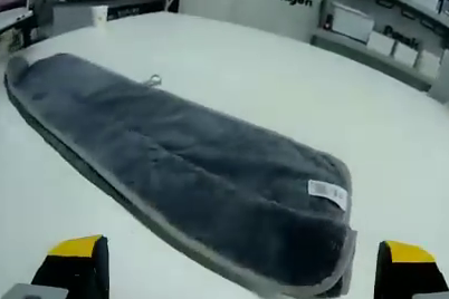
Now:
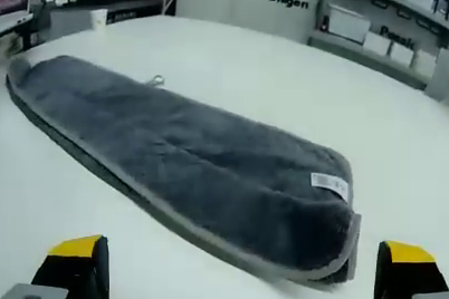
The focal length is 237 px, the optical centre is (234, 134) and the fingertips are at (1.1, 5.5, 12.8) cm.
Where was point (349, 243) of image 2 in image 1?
[343, 261]
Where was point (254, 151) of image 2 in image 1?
[250, 157]
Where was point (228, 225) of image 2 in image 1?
[221, 238]
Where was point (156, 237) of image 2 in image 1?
[151, 245]
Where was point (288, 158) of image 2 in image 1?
[286, 165]
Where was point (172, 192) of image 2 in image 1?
[164, 201]
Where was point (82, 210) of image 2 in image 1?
[75, 216]
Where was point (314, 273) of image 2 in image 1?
[307, 290]
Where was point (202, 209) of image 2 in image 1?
[195, 220]
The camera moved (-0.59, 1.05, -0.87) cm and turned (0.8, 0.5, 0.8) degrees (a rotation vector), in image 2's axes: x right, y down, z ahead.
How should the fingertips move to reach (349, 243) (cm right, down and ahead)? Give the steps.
Same point in image 1: (343, 261)
Lens distortion: too large to triangulate
Estimated depth ~ 12.9 cm
Right of the camera ~ 7.5 cm
Down from the camera ~ 7.1 cm
Offset = (right, down, depth) - fingertips = (7.5, 7.1, 12.9) - (1.1, 5.5, 12.8) = (6.4, 1.6, 0.1) cm
Between the fingers? no
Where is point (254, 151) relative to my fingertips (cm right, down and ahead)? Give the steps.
Same point in image 1: (250, 157)
Lens distortion: small
With the camera's turn undone = (250, 157) rotated by (-0.8, -0.5, -0.8) degrees = (248, 160)
Disparity in y = 160 - 151 = 9 px, too small to triangulate
Estimated depth ~ 28.1 cm
Right of the camera = (x - centre x) * depth / focal length = (254 - 234) * 28.1 / 237 = 2.4 cm
Down from the camera = (y - centre y) * depth / focal length = (151 - 134) * 28.1 / 237 = 2.0 cm
Offset = (right, down, depth) - fingertips = (2.4, 2.0, 28.1) - (1.1, 5.5, 12.8) = (1.3, -3.5, 15.3) cm
Between the fingers? no
